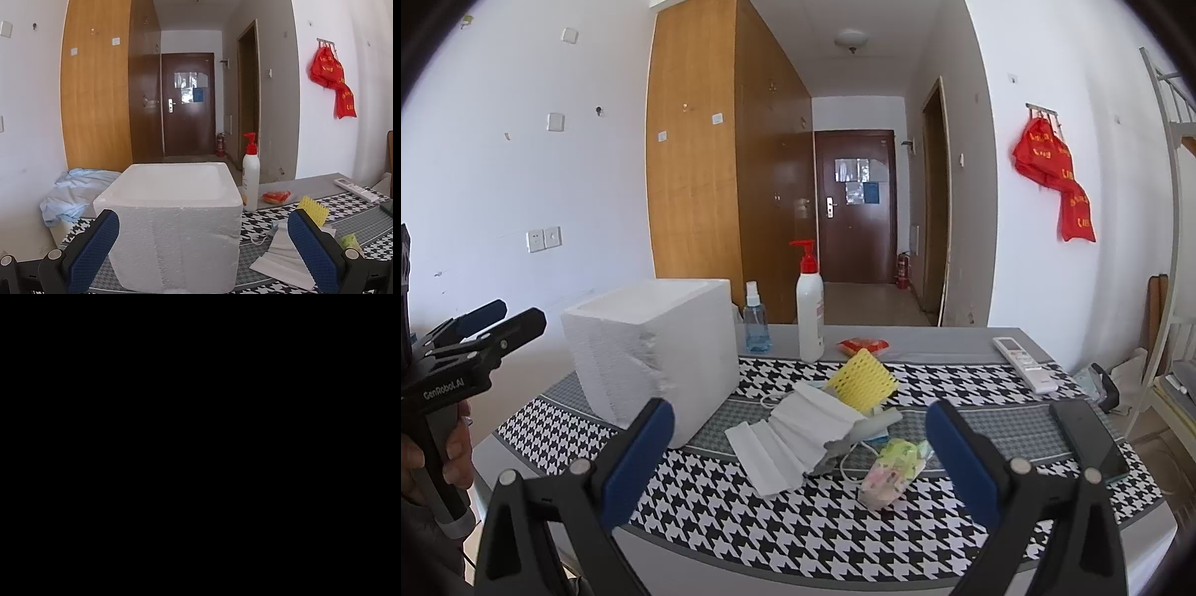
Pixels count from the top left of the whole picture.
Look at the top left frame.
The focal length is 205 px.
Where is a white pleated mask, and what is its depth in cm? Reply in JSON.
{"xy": [281, 255], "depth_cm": 31.8}
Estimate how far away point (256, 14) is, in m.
1.942
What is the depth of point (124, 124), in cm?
140.7
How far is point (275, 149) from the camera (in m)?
1.902
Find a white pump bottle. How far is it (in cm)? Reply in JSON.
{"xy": [250, 173], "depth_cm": 48.2}
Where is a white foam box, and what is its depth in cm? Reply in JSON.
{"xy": [175, 222], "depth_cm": 21.9}
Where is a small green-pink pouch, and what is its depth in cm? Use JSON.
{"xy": [349, 241], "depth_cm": 28.5}
